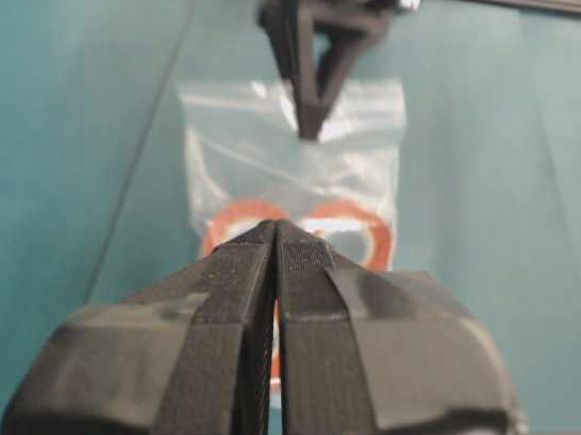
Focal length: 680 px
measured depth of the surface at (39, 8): 67.4 cm.
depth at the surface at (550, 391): 41.6 cm.
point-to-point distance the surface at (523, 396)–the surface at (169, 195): 27.8 cm.
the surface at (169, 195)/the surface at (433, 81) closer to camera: The surface at (169, 195).
